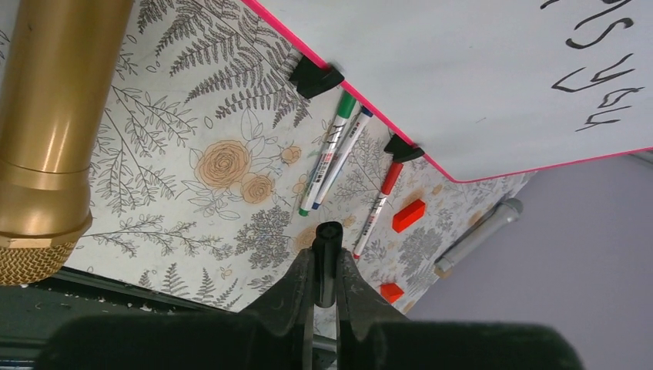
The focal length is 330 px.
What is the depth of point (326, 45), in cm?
19.5
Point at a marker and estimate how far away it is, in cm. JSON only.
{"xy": [347, 102], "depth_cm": 27.0}
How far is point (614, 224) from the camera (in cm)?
68.5
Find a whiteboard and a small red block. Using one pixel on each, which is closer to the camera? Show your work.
Whiteboard: at (509, 81), depth ≈ 23.3 cm
Small red block: at (411, 213), depth ≈ 44.7 cm
Comparison: 23.3 < 44.7
Closer to the camera: whiteboard
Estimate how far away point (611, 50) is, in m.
0.204
